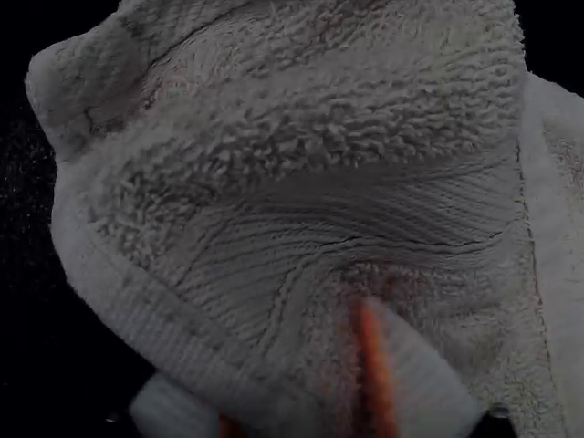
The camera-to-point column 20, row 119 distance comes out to 0.106 metres.
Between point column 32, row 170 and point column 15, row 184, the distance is 0.006 metres.
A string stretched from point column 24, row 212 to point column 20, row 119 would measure 0.024 metres.
